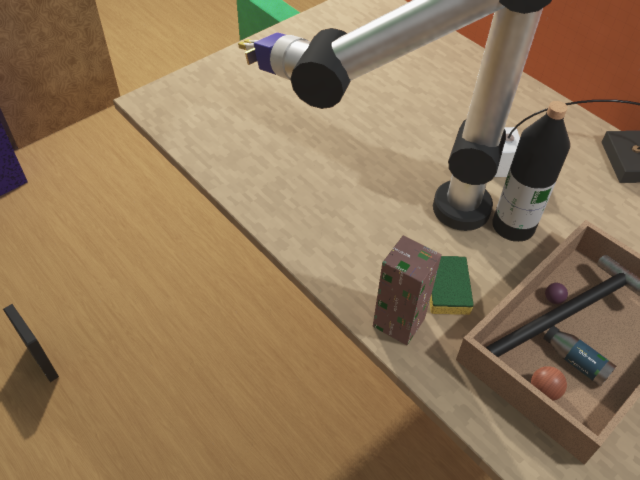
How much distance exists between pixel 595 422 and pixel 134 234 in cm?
188.1

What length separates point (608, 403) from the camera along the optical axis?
1.139 meters

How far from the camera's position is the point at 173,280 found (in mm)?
2433

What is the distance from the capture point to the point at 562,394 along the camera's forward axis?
111.0cm

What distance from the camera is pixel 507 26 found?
3.404 ft

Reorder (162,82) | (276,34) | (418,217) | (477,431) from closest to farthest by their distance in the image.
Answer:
(477,431), (276,34), (418,217), (162,82)

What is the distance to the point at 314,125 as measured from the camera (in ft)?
5.147

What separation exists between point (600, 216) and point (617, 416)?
0.500m

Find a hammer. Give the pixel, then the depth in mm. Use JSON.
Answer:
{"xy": [571, 306], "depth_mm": 1190}

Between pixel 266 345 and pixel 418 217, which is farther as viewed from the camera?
pixel 266 345

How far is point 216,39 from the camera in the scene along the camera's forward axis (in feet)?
11.024

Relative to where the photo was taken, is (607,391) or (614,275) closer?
(607,391)

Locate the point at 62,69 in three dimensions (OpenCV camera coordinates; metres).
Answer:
(-1.046, -0.693, 2.746)

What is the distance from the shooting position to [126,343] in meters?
2.267

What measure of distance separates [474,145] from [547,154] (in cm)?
12.7

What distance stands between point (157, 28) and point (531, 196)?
8.724ft

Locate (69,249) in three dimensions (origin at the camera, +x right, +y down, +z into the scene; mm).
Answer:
(-931, 35, 2512)

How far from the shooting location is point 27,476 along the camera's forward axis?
198.1 centimetres
